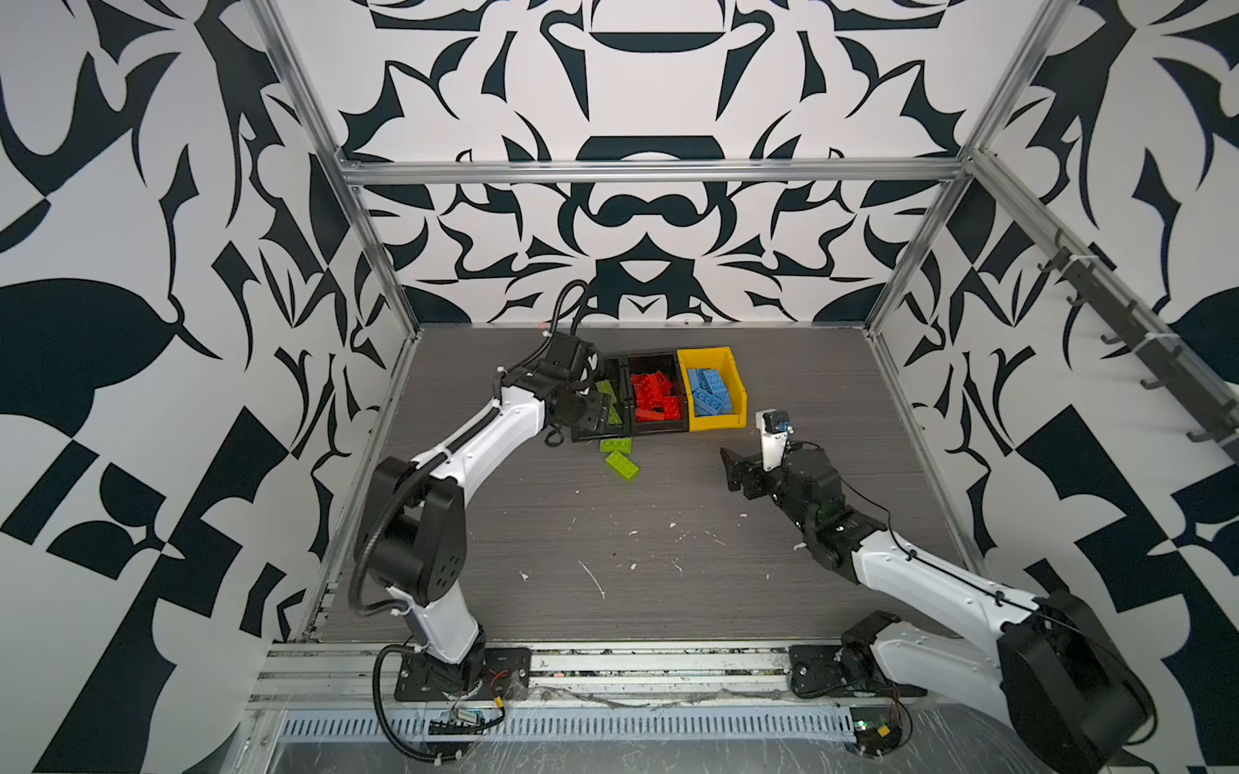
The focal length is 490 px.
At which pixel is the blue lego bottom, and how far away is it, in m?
(712, 396), 1.051 m
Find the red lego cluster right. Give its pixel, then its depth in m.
(655, 400), 1.045 m
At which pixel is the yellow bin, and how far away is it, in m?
(720, 359), 1.107 m
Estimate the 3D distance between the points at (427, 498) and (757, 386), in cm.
83.5
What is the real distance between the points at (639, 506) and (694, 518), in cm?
10.5
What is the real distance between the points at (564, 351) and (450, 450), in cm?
25.7
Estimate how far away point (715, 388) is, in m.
1.063
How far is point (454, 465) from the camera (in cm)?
50.0
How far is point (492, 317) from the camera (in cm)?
127.2
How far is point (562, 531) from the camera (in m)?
0.903
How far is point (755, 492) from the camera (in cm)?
78.2
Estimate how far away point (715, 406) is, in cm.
102.7
